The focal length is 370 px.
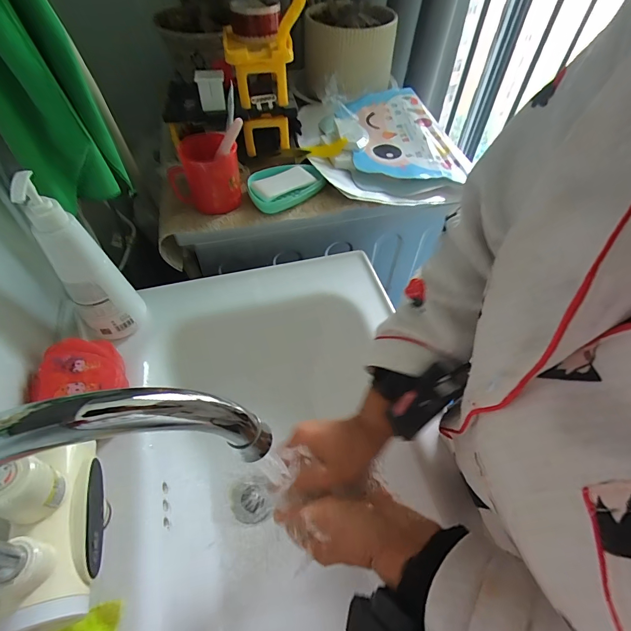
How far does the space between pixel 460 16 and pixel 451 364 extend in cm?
102.4

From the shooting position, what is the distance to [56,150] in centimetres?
41.6

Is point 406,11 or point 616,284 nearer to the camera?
point 616,284

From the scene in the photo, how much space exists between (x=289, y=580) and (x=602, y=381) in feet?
1.530

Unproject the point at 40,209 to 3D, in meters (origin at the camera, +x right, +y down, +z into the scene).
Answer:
(-0.268, -0.103, 0.359)

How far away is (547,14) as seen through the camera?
1.175 meters

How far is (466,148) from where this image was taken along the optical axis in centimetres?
148.1

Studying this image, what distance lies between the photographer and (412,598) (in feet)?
0.867

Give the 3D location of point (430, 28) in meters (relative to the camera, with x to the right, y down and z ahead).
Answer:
(0.288, -0.720, 0.924)

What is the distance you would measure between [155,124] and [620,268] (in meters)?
1.020

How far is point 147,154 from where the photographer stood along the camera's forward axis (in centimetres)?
92.7

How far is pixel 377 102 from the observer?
0.773 m

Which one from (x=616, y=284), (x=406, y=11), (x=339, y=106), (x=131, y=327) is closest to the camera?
(x=616, y=284)

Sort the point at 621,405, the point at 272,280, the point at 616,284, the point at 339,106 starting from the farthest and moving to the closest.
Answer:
1. the point at 339,106
2. the point at 272,280
3. the point at 621,405
4. the point at 616,284

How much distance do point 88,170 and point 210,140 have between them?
0.193m

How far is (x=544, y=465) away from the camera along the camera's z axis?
18.0 cm

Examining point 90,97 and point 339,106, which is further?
point 339,106

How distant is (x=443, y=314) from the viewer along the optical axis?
0.326m

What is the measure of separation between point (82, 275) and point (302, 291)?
0.290 meters

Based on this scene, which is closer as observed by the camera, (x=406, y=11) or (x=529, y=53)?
(x=406, y=11)

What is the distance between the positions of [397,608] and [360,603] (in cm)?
3.7

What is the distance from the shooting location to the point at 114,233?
692mm

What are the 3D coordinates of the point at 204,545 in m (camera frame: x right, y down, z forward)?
(-0.142, 0.296, 0.474)
